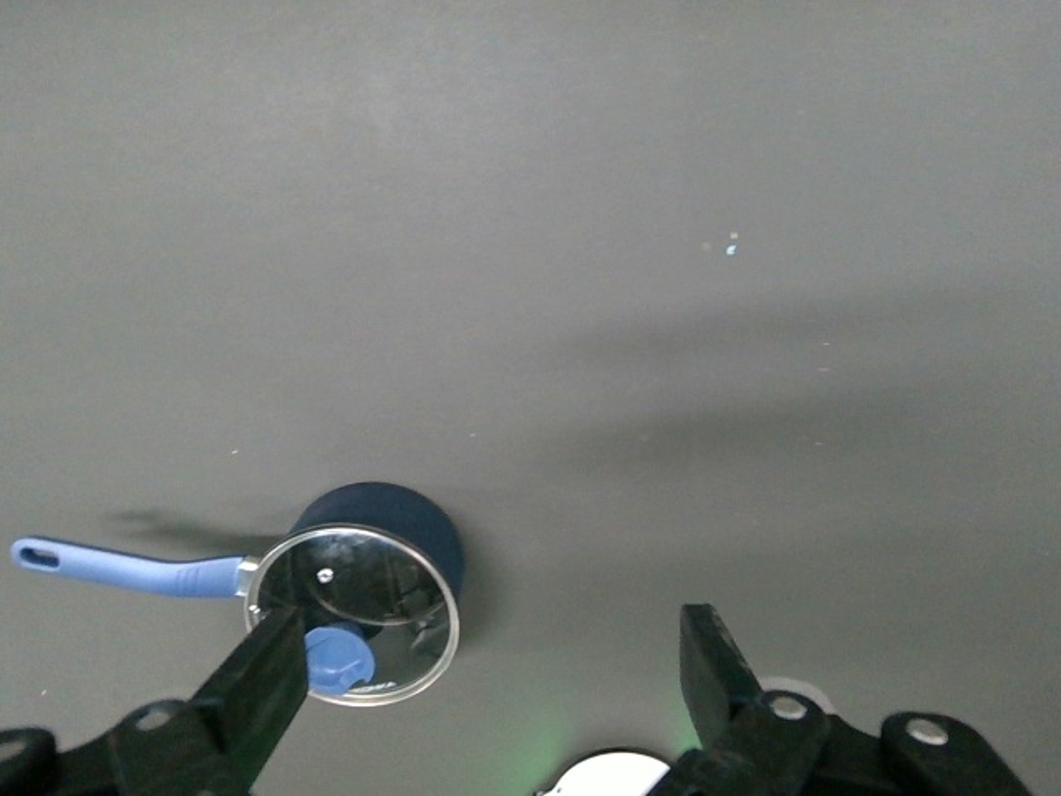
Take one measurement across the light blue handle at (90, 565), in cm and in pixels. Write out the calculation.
Actual size ≈ 17.1 cm
Opposite edges: (11, 557), (237, 580)
Size in pixels = √((237 - 11)² + (580 - 557)²) = 227 px
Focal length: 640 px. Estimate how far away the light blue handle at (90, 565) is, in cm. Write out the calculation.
Distance = focal length × actual size / size in pixels = 640 × 17.1 / 227 = 48.2 cm
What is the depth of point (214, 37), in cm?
45.1
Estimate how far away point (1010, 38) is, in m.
0.44
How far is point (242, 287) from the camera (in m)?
0.51
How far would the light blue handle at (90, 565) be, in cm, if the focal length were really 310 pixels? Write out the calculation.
Distance = focal length × actual size / size in pixels = 310 × 17.1 / 227 = 23.4 cm
